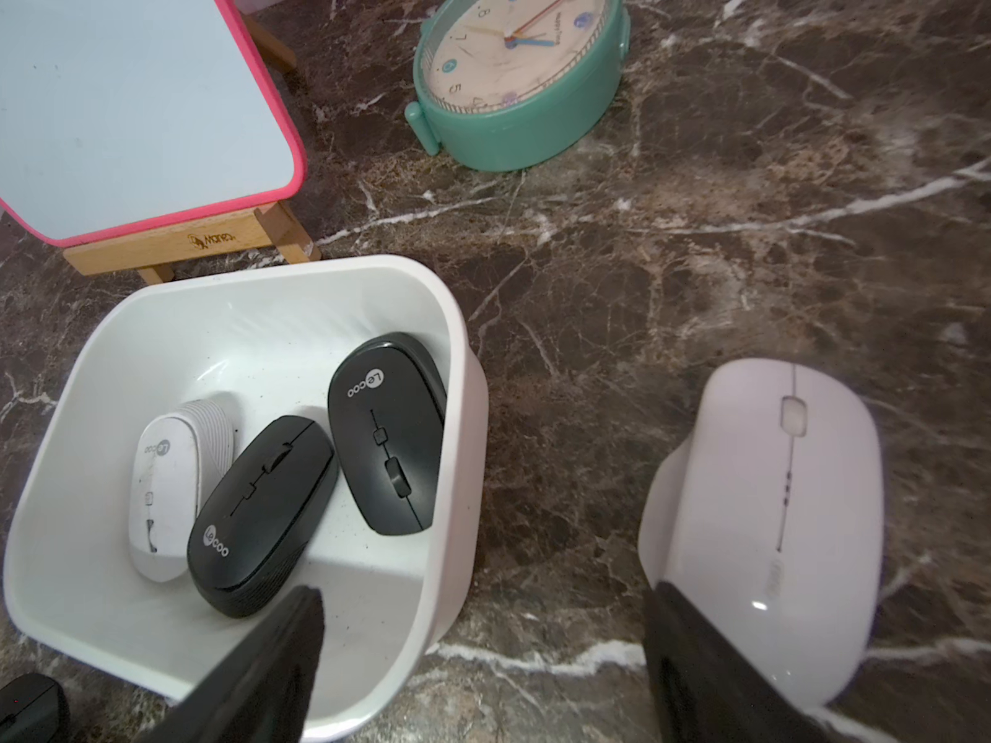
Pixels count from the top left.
The black mouse at (x=263, y=509) is roughly 56 millimetres across.
From the lens, the smooth white mouse at (x=762, y=519) is about 134 millimetres away.
Measured point to point, the smooth white mouse at (x=762, y=519) and the black mouse at (x=263, y=509) are 210 millimetres apart.
